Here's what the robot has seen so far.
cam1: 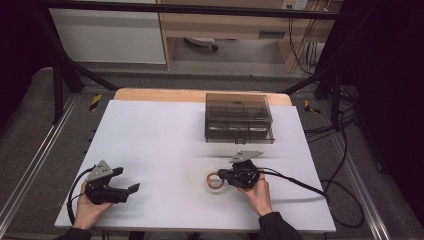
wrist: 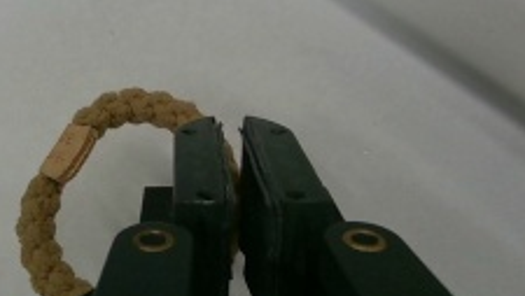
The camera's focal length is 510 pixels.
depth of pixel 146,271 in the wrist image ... 6 cm.
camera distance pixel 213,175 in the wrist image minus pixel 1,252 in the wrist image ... -6 cm.
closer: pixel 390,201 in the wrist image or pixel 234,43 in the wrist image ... Pixel 390,201 in the wrist image.
